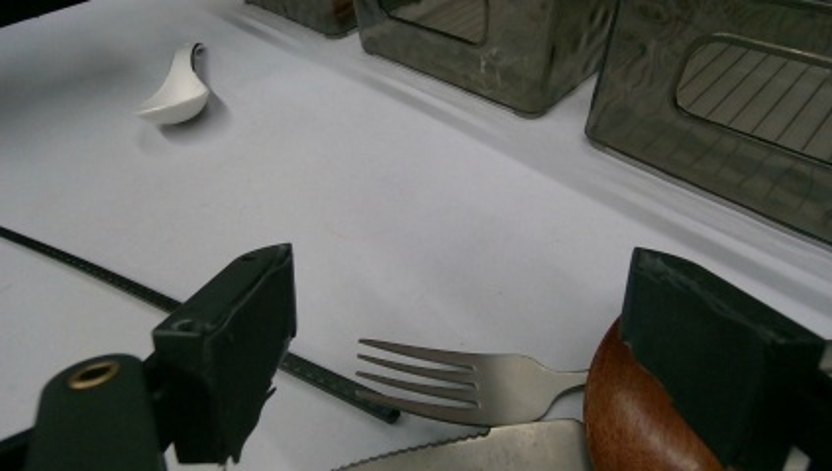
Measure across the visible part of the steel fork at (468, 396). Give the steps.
Physical size ≈ 2.2 cm
Edges: (466, 421), (473, 353)
Size in pixels = √((473 − 466)² + (421 − 353)²) = 68 px
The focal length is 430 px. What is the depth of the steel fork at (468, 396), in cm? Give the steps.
Depth = focal length × physical size / size in pixels = 430 × 2.2 / 68 = 13.9 cm
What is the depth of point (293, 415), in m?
0.138
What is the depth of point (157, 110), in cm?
24.4
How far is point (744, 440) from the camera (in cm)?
6.2
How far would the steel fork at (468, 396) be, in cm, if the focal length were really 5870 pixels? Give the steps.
Depth = focal length × physical size / size in pixels = 5870 × 2.2 / 68 = 189.9 cm
